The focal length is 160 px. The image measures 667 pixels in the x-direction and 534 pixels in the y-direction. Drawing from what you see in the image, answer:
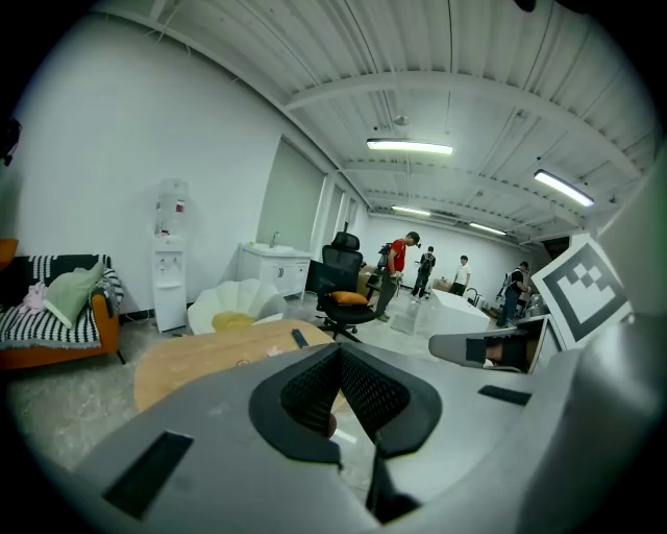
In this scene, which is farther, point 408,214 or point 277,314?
point 408,214

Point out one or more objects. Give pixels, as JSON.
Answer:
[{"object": "table", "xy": [199, 358]}]

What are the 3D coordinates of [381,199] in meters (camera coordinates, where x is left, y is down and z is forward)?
(-1.324, -2.001, 4.321)

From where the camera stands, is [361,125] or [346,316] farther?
[361,125]

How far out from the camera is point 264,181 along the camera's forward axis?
5.887ft

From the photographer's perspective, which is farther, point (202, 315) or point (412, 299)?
point (412, 299)

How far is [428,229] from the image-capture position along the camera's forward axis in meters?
4.541

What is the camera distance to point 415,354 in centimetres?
157.6

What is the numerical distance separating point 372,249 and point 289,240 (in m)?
3.231

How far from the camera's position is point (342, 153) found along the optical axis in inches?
108.10

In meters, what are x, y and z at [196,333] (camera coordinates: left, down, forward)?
(1.030, 0.482, 0.878)

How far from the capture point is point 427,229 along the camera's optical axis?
455.4 centimetres

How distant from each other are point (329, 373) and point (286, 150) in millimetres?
2799

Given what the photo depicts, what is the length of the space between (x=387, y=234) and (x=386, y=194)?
50.61 inches

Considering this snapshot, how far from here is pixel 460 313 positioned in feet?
5.673

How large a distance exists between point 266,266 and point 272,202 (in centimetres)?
106.6

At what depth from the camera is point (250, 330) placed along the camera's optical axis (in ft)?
2.600

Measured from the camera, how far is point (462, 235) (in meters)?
4.087
